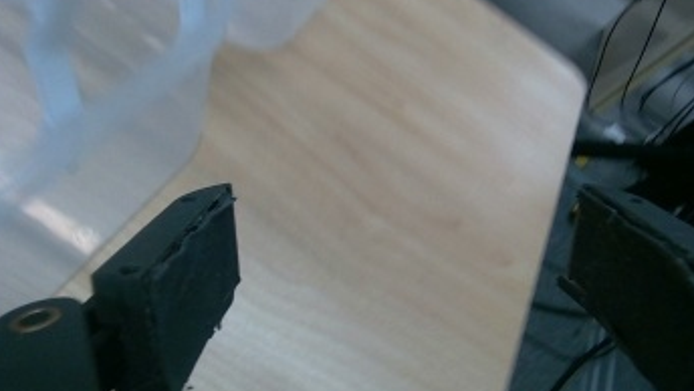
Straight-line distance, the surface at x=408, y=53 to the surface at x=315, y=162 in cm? 13.8 cm.
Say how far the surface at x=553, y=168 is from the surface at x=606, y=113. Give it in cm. 141.8 cm.
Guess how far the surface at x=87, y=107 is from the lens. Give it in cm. 23.7 cm.
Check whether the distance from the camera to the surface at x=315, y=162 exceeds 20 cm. Yes.
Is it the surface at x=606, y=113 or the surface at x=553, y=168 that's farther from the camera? The surface at x=606, y=113.
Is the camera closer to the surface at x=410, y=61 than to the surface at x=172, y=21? No.
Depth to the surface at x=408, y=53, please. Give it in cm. 34.6 cm.
